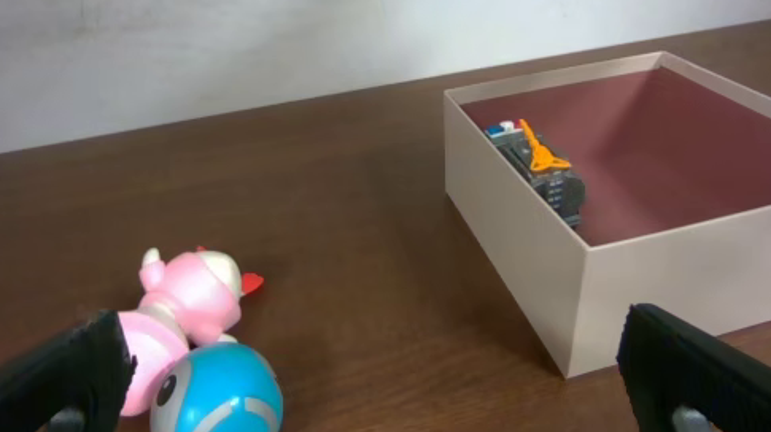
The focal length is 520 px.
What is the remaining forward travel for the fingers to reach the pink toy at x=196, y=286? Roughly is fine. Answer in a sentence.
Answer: The forward distance from the fingertips along the gripper's axis to the pink toy at x=196, y=286 is 17cm.
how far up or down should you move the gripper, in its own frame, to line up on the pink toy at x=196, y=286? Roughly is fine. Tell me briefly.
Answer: Go 13cm down.
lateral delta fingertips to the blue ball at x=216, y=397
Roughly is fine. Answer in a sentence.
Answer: The sideways correction needed to align the end effector with the blue ball at x=216, y=397 is 7cm left.
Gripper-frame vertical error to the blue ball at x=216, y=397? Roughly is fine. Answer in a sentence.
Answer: In the wrist camera image, the vertical offset of the blue ball at x=216, y=397 from the gripper's pointing line is 12cm down.
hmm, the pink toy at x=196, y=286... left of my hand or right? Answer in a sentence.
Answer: In this image, the pink toy at x=196, y=286 sits on the gripper's left.
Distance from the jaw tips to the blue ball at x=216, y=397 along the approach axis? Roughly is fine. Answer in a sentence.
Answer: Looking down the gripper's axis, the fingertips are behind the blue ball at x=216, y=397 by 8cm.
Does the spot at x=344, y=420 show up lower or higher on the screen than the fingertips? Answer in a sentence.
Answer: The spot at x=344, y=420 is lower in the picture.
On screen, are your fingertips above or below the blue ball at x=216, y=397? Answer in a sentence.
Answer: In the photo, the fingertips are above the blue ball at x=216, y=397.
